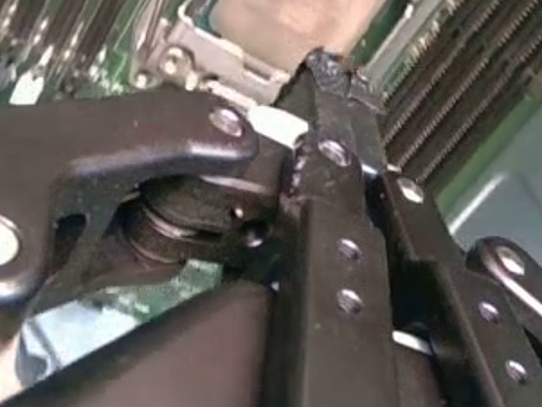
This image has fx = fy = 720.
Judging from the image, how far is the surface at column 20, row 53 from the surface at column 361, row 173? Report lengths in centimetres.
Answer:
about 13.2 cm
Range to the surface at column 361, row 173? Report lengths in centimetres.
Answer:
about 12.4 cm
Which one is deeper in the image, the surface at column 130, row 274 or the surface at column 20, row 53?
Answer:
the surface at column 20, row 53
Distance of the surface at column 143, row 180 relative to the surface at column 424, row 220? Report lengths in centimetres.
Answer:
about 4.9 cm
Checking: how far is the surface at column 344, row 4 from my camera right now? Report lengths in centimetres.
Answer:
about 20.7 cm
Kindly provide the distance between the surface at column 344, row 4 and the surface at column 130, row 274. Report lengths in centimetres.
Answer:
about 12.9 cm
